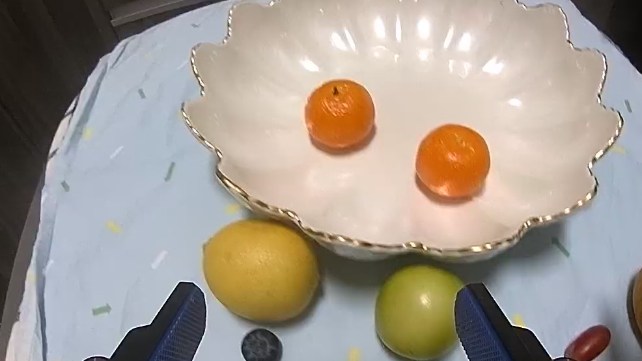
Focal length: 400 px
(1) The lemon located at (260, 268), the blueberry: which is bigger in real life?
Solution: lemon
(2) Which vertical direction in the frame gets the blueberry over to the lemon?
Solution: up
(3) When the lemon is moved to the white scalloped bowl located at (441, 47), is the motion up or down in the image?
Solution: up
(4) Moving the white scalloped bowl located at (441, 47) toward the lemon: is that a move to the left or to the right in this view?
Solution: left
